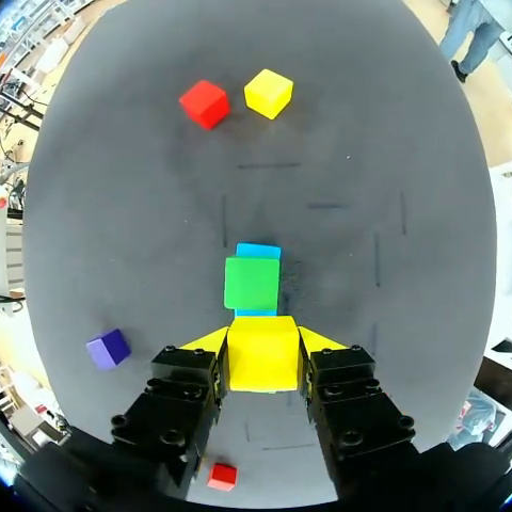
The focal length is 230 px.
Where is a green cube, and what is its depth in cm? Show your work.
Location: (251, 277)
Edges: (225, 282), (278, 284)
Span in pixels = √((278 − 225)² + (284 − 282)²) = 53 px
True span ≈ 2.9 cm
Depth = focal length × true span / span in pixels = 230 × 2.9 / 53 = 12.6 cm
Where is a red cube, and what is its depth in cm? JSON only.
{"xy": [204, 101], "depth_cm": 15.0}
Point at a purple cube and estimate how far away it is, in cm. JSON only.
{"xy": [109, 349], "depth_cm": 15.1}
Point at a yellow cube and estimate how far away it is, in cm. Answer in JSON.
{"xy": [268, 91], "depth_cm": 15.0}
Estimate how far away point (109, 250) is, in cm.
17.8
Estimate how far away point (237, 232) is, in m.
0.180
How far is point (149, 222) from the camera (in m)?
0.179
